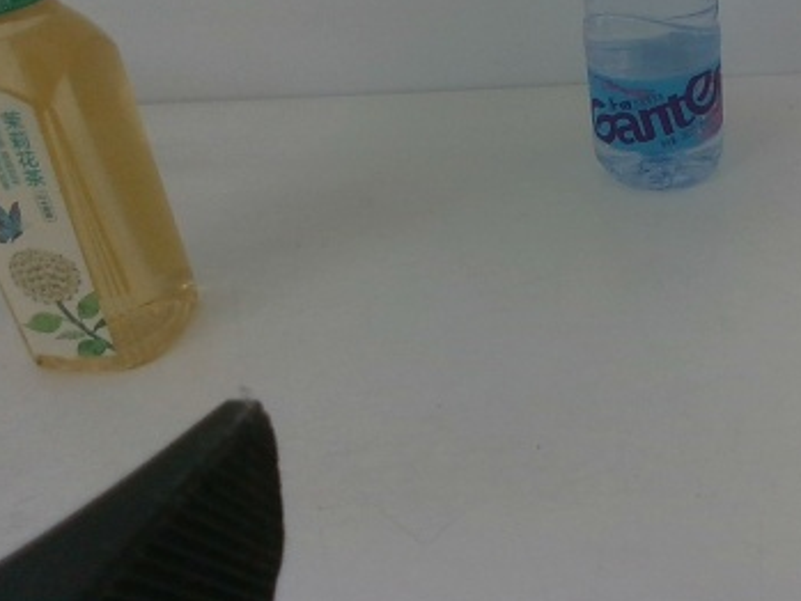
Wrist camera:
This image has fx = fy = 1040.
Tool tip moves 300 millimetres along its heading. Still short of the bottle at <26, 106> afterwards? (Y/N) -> N
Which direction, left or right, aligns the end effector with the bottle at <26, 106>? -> left
